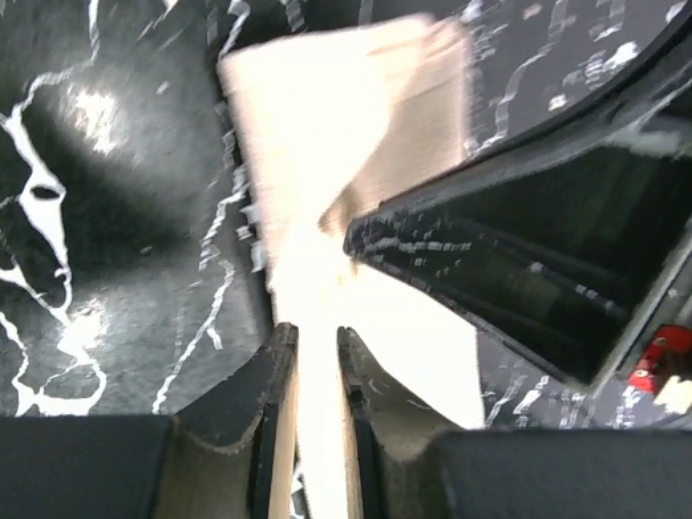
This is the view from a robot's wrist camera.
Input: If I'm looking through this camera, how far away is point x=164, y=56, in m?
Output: 0.145 m, roughly.
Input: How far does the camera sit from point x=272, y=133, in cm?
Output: 16.2 cm or so.
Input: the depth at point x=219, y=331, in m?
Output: Maybe 0.185 m.
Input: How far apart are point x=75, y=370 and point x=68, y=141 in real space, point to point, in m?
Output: Somewhere around 0.071 m.
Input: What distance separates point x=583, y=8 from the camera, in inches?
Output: It's roughly 9.6 in from the lens.
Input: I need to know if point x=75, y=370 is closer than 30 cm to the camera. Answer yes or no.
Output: Yes
